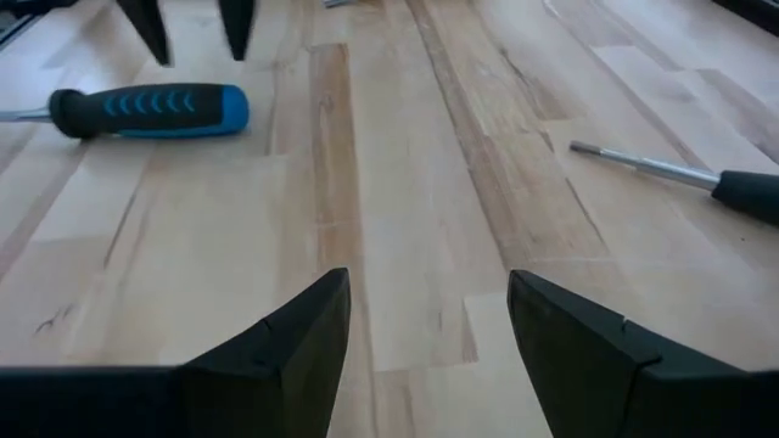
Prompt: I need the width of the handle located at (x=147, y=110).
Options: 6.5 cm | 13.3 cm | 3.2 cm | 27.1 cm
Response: 3.2 cm

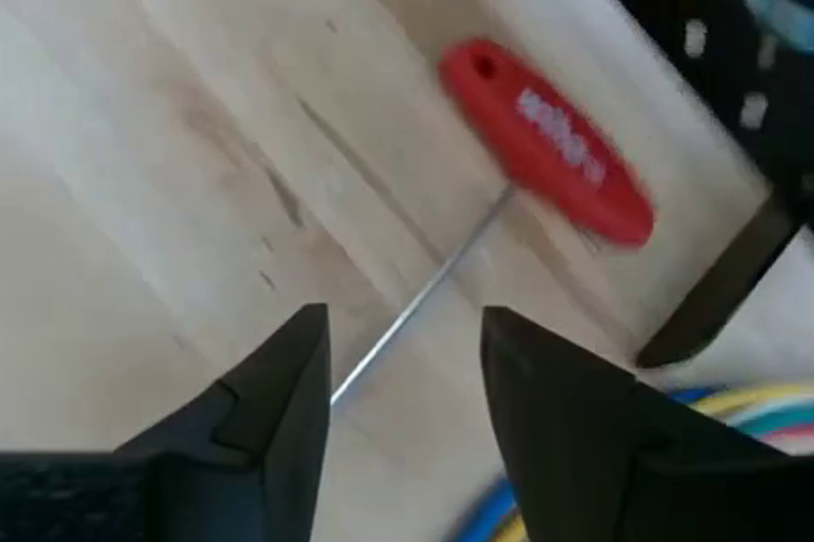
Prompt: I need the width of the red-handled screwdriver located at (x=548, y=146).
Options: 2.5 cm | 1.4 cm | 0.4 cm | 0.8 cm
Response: 2.5 cm

